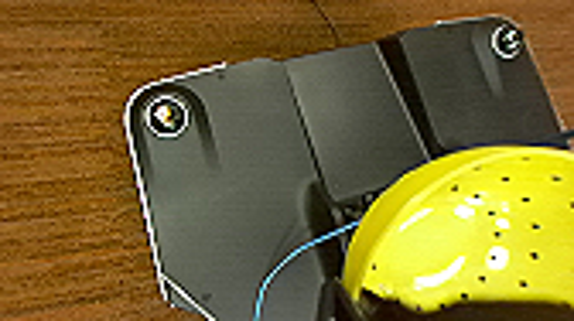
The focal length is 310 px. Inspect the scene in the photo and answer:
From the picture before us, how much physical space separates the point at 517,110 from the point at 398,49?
0.219 m

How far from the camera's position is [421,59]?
19.37 inches

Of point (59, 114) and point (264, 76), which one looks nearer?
point (264, 76)

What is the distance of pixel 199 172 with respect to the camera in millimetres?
410

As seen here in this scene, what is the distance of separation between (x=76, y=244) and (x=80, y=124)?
0.237 m

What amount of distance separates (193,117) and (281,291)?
25.5cm

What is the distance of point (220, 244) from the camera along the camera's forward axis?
1.296 feet

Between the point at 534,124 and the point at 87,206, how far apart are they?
2.648ft

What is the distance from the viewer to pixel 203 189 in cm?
40.6

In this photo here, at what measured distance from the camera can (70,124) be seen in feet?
2.033

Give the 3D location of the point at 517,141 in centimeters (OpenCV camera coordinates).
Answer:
(36.9, -3.0, 49.7)

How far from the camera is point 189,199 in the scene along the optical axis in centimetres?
40.2

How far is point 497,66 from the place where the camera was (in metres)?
0.508

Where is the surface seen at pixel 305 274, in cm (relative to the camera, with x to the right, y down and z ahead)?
(2.4, 14.6, 39.4)

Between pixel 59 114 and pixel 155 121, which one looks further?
pixel 59 114

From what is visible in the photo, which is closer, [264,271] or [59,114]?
[264,271]

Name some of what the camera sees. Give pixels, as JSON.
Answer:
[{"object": "yellow bowl", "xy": [480, 233]}]

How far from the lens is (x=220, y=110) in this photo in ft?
1.403
